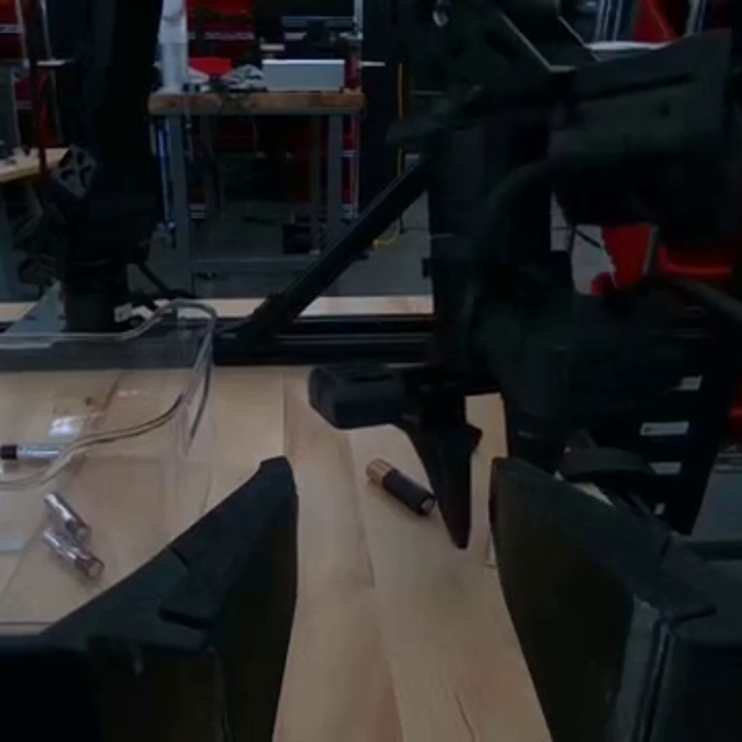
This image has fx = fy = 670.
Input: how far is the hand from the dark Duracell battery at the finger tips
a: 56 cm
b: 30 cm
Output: b
